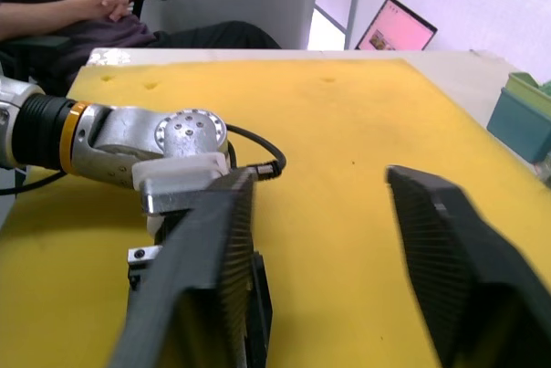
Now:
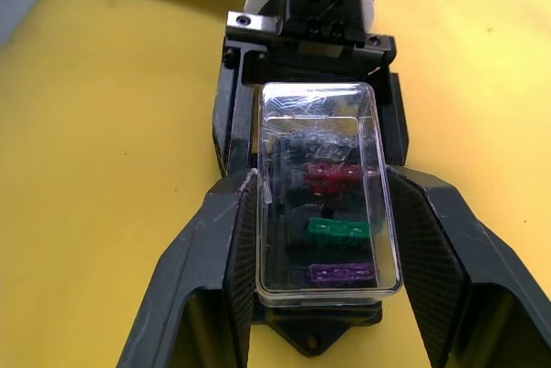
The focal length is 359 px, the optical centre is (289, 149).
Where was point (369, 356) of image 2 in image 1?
out of view
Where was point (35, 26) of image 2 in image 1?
out of view
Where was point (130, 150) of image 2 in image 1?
out of view
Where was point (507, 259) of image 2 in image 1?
on the gripper
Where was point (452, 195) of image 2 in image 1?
on the gripper
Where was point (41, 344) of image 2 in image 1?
out of view
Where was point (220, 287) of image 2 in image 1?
on the gripper
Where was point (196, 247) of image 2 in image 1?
on the gripper
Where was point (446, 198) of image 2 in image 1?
on the gripper
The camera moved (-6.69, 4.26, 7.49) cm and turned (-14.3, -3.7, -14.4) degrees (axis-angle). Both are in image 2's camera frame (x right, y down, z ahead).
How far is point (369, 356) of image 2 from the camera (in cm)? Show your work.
Same point in image 1: out of view, so can't triangulate
Depth by eye ≈ 12.0 cm
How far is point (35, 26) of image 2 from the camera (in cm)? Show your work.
Same point in image 1: out of view, so can't triangulate
Depth by eye ≈ 17.7 cm
